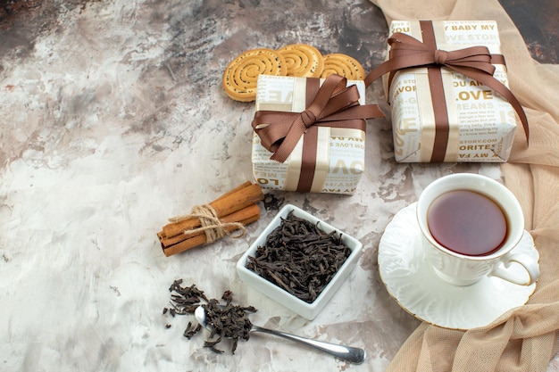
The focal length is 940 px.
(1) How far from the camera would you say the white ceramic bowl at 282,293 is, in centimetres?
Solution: approx. 72.7 centimetres
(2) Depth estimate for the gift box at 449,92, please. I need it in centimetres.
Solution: approx. 80.5 centimetres
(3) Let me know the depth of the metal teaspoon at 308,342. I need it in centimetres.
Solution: approx. 72.6 centimetres
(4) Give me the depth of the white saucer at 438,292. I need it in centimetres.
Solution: approx. 73.0 centimetres
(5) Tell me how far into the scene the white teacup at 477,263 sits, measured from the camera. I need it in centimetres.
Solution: approx. 68.4 centimetres
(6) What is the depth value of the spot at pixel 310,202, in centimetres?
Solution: approx. 81.2 centimetres
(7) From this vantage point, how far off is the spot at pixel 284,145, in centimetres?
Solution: approx. 76.8 centimetres
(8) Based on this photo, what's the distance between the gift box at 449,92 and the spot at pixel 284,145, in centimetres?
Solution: approx. 15.4 centimetres
